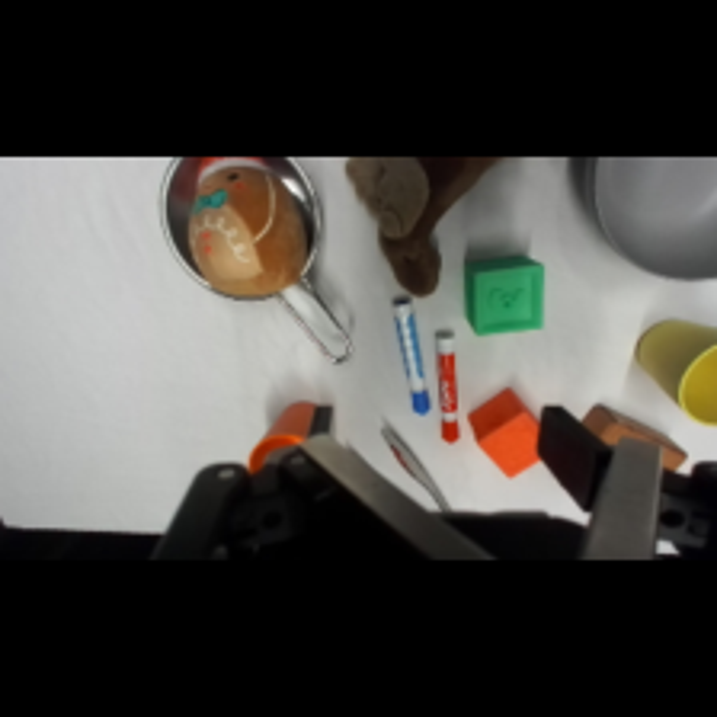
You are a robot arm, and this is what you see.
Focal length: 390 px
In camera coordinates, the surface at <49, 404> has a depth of 46 centimeters.
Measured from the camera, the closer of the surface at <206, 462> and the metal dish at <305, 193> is the metal dish at <305, 193>.
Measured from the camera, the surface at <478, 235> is 36 centimeters away.
